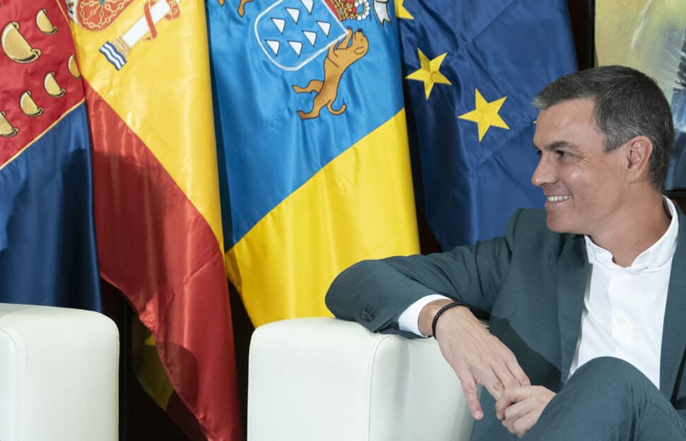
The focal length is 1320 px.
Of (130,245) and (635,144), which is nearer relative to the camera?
(635,144)

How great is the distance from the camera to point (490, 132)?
2.86 metres

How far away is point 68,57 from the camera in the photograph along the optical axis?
2.71 m

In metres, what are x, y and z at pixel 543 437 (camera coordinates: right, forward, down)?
(0.26, 1.72, 0.28)

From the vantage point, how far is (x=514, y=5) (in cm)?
288

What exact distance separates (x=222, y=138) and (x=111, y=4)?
369 millimetres

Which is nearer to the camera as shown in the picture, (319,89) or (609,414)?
(609,414)

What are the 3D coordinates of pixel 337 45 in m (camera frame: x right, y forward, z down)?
(-0.01, 2.85, -0.37)

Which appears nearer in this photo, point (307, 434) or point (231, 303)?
point (307, 434)

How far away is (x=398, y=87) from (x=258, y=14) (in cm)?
34

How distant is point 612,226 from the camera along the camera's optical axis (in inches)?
87.9

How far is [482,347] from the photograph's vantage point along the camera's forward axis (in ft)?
6.48

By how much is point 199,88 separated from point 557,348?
1.01 metres

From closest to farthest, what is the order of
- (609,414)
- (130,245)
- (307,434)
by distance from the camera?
(609,414)
(307,434)
(130,245)

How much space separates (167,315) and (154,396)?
255 millimetres

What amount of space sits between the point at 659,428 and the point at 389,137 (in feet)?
3.95

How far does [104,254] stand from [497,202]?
0.84 metres

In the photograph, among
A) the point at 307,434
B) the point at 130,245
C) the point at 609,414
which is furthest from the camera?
the point at 130,245

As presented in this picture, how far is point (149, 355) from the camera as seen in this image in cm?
289

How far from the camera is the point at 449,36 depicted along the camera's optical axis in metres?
2.93

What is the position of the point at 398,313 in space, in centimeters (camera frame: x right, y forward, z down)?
(9, 205, 14)

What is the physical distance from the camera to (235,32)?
2.84m

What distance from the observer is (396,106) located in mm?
2847
